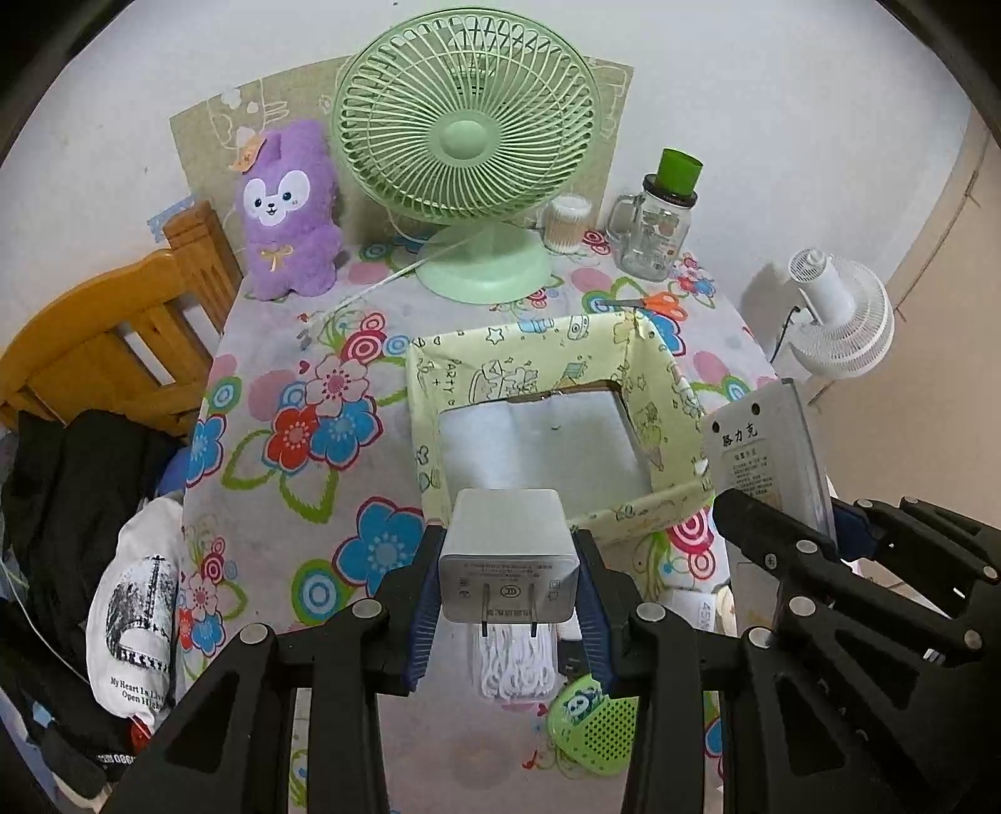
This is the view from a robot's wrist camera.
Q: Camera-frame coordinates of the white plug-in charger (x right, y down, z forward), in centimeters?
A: (0.1, 3.2, 10.3)
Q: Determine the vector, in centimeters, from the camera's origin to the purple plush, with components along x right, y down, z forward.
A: (-24.5, -25.3, 33.1)
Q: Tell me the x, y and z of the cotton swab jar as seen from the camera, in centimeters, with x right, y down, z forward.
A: (8.3, -28.5, 45.1)
